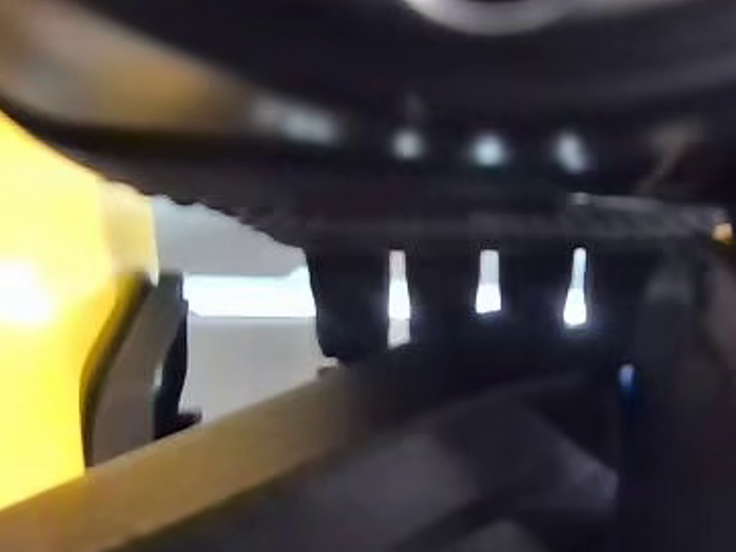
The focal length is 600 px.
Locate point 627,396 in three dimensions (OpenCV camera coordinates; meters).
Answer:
(0.031, 0.014, 0.068)

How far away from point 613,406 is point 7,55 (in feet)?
0.228

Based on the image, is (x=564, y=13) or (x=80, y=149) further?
(x=80, y=149)

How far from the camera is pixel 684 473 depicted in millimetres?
53

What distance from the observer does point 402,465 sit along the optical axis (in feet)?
0.239

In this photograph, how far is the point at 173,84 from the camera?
0.184 feet

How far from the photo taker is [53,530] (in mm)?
77

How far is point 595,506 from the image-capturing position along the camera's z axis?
0.233 feet

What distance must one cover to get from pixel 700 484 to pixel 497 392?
0.030 metres

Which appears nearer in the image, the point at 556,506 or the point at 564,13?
the point at 564,13

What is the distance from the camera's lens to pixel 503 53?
0.161 feet

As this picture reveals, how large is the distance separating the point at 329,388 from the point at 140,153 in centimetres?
3.7

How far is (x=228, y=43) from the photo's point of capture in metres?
0.053

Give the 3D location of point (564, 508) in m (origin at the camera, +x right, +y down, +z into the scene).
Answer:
(0.025, 0.030, 0.072)

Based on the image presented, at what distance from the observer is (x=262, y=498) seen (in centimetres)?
7.1

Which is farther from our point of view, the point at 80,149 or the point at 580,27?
the point at 80,149

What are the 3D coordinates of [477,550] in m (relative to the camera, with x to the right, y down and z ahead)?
(0.013, 0.034, 0.070)

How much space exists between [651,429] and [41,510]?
0.246 ft

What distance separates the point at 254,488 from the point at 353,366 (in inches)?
0.98

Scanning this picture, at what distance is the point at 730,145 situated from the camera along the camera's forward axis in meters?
0.048

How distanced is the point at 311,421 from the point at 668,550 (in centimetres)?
4.6
